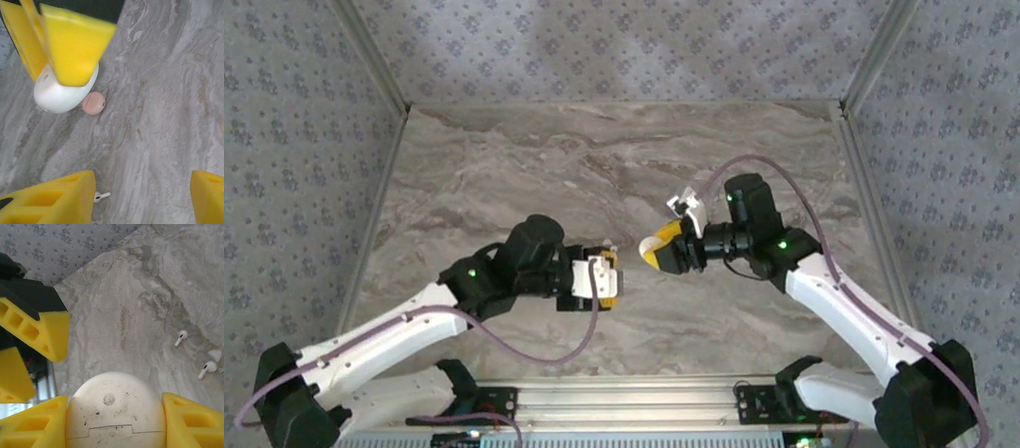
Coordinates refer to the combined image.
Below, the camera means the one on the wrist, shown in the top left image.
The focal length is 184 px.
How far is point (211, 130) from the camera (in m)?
0.274
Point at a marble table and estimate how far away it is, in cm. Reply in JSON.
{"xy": [184, 107], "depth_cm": 30.6}
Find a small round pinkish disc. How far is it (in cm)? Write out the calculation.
Pixel: (93, 102)
Edges: (85, 112), (102, 95)
Apparent span = sqrt((102 - 85)^2 + (112 - 95)^2) = 24 px
Real span: about 4.9 cm
Depth = focal length * real span / apparent span = 184 * 4.9 / 24 = 37.6 cm
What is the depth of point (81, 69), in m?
0.098
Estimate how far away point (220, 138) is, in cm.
26.5
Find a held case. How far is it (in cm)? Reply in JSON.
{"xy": [58, 95], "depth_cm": 10.3}
